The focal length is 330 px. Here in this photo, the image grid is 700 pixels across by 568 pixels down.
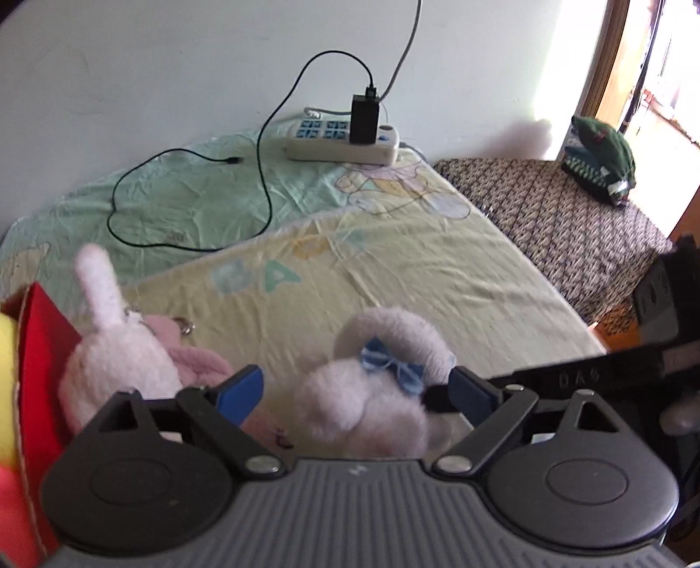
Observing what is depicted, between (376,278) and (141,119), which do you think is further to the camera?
(141,119)

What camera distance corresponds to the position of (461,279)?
1.046ft

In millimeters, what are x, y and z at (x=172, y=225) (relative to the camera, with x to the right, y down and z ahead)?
(-226, -77, 340)

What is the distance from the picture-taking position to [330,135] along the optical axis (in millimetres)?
437

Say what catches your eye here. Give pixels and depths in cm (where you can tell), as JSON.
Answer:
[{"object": "power strip", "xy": [345, 142], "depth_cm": 42.7}, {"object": "white plush toy", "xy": [372, 388]}, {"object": "black cable", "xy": [269, 199]}, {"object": "red box", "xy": [39, 349]}, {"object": "bed", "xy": [437, 271], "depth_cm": 32.3}, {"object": "black charger", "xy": [364, 119], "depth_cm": 39.2}]

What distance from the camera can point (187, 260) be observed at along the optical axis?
30.5cm

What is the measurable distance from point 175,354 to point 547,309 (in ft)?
1.134

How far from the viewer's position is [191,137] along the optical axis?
46.8 centimetres

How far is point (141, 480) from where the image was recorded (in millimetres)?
46

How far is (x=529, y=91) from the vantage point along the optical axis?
73.7 centimetres

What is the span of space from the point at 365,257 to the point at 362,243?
0.065 ft

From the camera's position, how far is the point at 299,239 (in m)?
0.330

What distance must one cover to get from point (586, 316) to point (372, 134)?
60.1 centimetres

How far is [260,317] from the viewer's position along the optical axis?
0.271 metres

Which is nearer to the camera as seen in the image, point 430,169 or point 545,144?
point 430,169

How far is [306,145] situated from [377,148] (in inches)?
4.04

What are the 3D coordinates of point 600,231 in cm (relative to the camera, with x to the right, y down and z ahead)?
(60.5, -14.8, 65.1)

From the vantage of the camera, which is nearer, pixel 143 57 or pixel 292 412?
pixel 292 412
